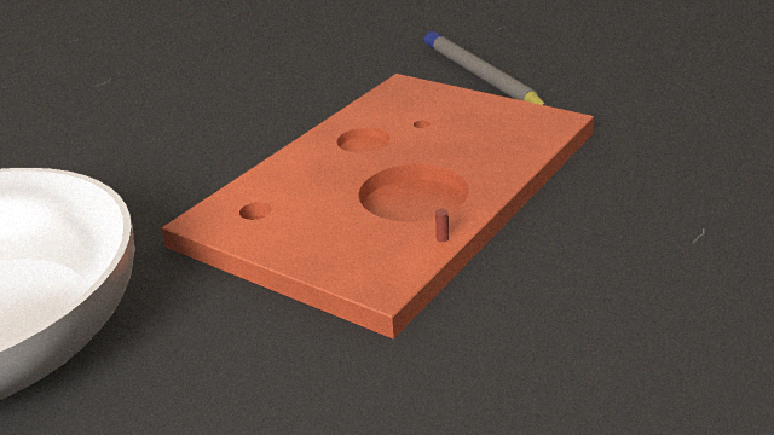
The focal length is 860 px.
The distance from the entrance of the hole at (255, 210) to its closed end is 0.3 inches.
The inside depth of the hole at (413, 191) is 0.3 inches.
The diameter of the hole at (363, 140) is 1.0 inches.
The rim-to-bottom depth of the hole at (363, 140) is 0.2 inches.
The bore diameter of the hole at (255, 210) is 0.5 inches.
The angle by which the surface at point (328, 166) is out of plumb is 90°.
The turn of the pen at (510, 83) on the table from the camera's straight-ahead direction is 25°.
